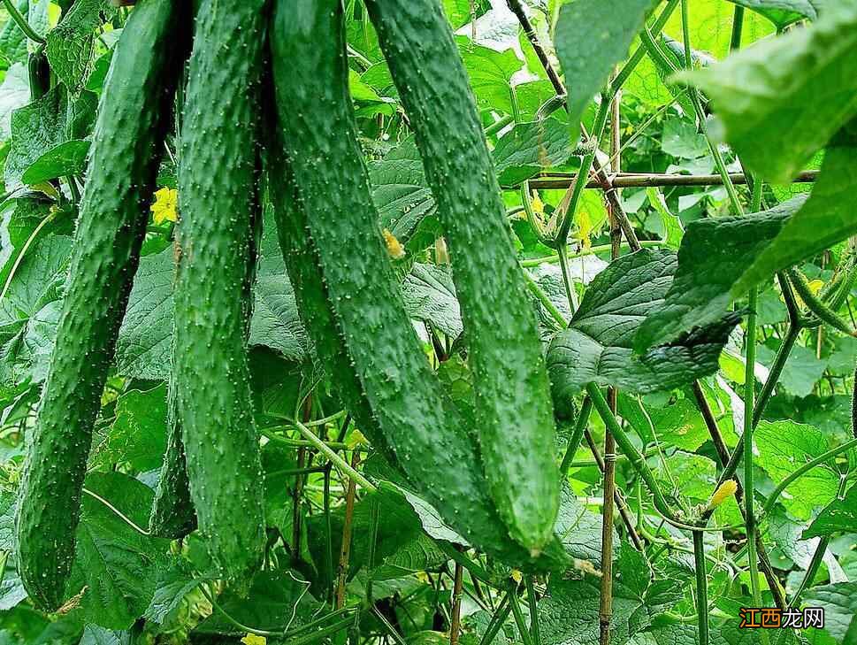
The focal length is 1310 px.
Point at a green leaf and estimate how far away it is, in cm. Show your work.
Position in the image: (620, 326)
Edge pixels: (547, 357), (735, 316)
Span in pixels = √((735 − 547)² + (357 − 316)²) = 192 px
Actual span ≈ 10.9 cm
Depth = focal length × actual span / span in pixels = 1310 × 10.9 / 192 = 74.4 cm
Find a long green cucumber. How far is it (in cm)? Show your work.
Position in the image: (175, 467)
Edge pixels: (159, 536), (257, 202)
Span in pixels = √((257 − 159)² + (536 − 202)²) = 348 px
Actual span ≈ 18.9 cm
Depth = focal length × actual span / span in pixels = 1310 × 18.9 / 348 = 71.1 cm
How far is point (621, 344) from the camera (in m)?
0.74
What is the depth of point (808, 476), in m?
1.03
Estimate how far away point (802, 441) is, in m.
1.04
